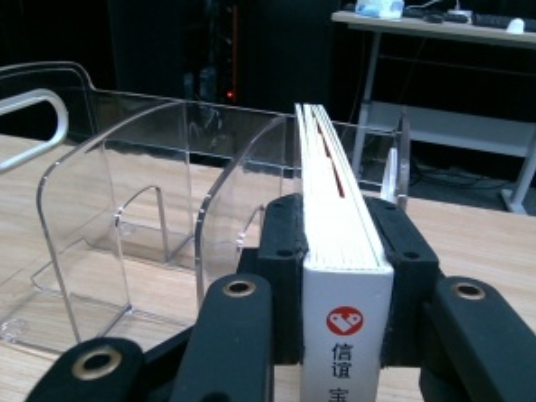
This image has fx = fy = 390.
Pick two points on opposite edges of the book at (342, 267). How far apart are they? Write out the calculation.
Actual span ≈ 1.7 cm
Edge pixels: (304, 268), (392, 267)
Span in pixels = √((392 − 304)² + (268 − 267)²) = 88 px
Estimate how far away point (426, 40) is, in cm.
157.2
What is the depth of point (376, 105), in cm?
167.8
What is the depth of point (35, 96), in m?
0.25
